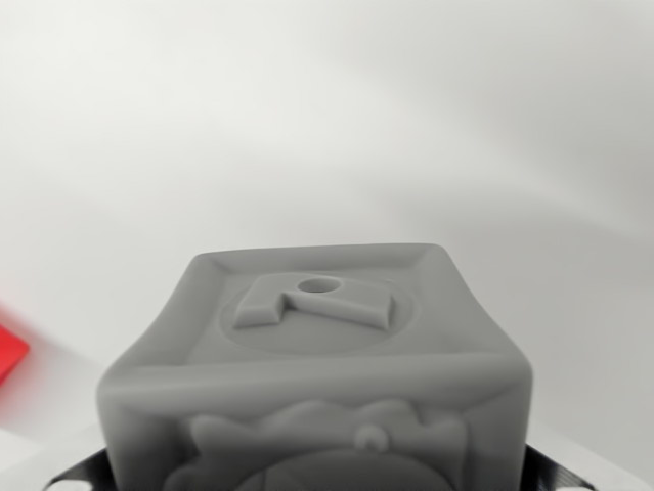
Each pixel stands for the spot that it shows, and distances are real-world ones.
The distance from the spot at (401, 89) to the spot at (303, 127) is 0.042 m.
Seen from the camera, the spot at (620, 211) lies at a depth of 0.216 m.
The spot at (154, 35) and the spot at (257, 450) are 0.179 m apart.
Of the spot at (209, 471) and the spot at (401, 89), the one farther from the camera is the spot at (401, 89).
